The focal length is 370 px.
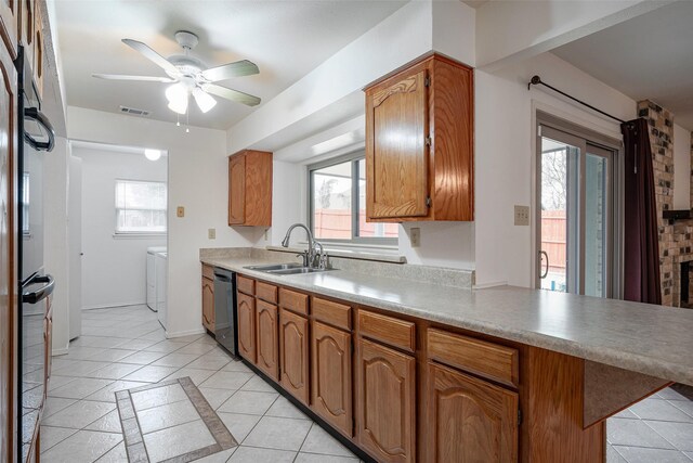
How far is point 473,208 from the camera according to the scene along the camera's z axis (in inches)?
74.4

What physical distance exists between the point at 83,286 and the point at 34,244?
4.79 metres

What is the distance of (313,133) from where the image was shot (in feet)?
10.3

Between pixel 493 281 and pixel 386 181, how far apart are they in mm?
796

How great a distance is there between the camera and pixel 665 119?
3453 millimetres

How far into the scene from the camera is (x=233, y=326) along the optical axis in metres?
3.15

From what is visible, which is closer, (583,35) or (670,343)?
(670,343)

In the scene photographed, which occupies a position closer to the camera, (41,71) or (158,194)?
(41,71)

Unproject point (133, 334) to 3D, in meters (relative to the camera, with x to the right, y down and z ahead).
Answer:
(-2.31, 1.12, 3.97)

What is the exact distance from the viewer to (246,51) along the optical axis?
233cm

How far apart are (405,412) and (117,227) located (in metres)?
5.32

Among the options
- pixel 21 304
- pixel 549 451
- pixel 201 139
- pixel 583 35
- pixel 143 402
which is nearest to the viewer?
pixel 21 304

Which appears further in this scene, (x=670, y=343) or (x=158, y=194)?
(x=158, y=194)

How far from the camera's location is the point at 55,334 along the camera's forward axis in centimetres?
330

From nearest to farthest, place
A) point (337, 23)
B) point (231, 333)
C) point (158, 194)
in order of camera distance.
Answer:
point (337, 23), point (231, 333), point (158, 194)

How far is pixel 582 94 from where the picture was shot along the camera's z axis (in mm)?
2582

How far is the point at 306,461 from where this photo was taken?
1815mm

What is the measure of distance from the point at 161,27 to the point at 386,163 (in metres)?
1.47

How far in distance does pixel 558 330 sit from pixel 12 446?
149 cm

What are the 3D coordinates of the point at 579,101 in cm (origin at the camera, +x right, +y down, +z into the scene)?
(160, -89, 250)

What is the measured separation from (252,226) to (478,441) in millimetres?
3218

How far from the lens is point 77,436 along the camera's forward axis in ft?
6.70

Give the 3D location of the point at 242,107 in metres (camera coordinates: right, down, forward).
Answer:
(-0.96, -1.14, 3.37)
